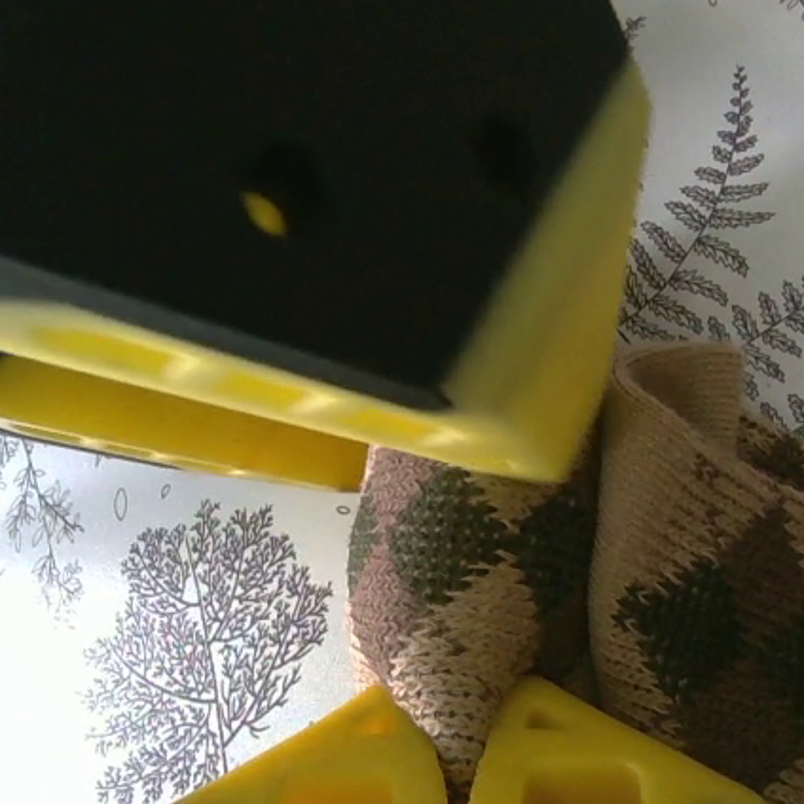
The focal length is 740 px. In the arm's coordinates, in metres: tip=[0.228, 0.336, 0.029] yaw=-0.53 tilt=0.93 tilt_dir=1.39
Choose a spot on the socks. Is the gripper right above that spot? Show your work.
Socks: at (748, 621)
Where the gripper would land: (522, 734)
Offset right in the picture ≈ 0.036 m
Offset up in the picture ≈ 0.011 m
Picture right, in the arm's axes = (cos(yaw), sin(yaw)) = (cos(-0.53), sin(-0.53)) = (0.863, -0.506)
Picture up, in the arm's axes = (-sin(yaw), cos(yaw)) = (0.506, 0.863)
Move = offset right * picture right + offset up * picture up = 0.036 * (0.863, -0.506) + 0.011 * (0.506, 0.863) = (0.037, -0.009) m
New position = tip + move = (0.228, 0.336) + (0.037, -0.009) = (0.265, 0.327) m
Distance to move = sqrt(0.037^2 + (-0.009)^2) = 0.038 m
Lined up (within 0.02 m)? 0.038 >= 0.02, so no
